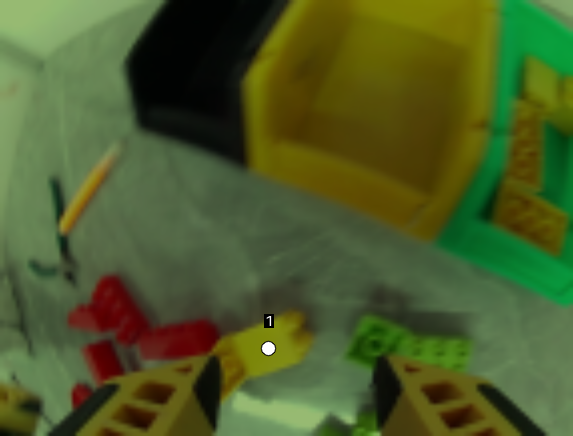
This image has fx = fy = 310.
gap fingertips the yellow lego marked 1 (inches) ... 4
